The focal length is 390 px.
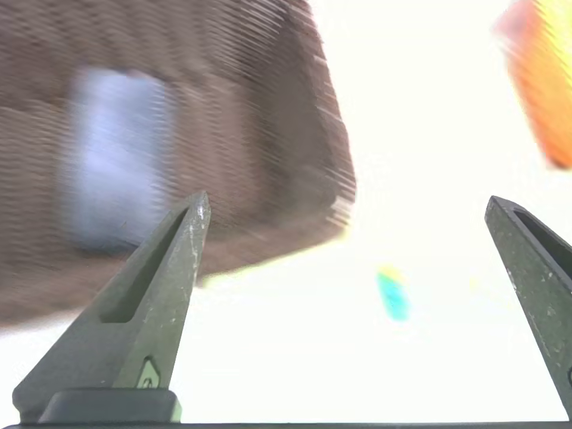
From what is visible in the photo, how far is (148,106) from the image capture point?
0.267 metres

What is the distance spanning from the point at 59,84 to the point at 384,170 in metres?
0.264

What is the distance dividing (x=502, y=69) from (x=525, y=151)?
93mm

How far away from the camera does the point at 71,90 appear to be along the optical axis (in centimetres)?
30.7

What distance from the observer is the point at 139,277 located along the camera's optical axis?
0.286 feet

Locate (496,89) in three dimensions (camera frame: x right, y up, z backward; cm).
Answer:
(21.2, 12.7, -37.0)

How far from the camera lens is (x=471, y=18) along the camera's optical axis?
393mm

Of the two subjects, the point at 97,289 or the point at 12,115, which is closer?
the point at 97,289

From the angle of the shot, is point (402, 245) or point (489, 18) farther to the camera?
point (489, 18)

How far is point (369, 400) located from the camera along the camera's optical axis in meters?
0.274

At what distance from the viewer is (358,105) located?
349 millimetres

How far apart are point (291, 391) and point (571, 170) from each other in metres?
0.326

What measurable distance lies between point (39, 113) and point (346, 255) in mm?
259

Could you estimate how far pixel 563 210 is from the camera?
0.339 metres

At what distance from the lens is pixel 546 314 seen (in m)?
0.084

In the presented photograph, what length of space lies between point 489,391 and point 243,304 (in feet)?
0.662

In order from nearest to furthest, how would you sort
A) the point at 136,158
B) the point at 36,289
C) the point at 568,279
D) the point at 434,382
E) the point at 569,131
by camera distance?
the point at 568,279
the point at 36,289
the point at 136,158
the point at 434,382
the point at 569,131

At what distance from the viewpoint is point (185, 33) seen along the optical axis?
28.6 centimetres

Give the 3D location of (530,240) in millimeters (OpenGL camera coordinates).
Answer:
(61, -6, -91)

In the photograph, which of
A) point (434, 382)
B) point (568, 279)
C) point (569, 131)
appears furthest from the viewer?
point (569, 131)

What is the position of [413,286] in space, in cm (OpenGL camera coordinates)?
(10.3, -5.8, -30.2)

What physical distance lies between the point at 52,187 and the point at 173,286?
247 mm

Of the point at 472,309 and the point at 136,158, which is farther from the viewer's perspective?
the point at 472,309
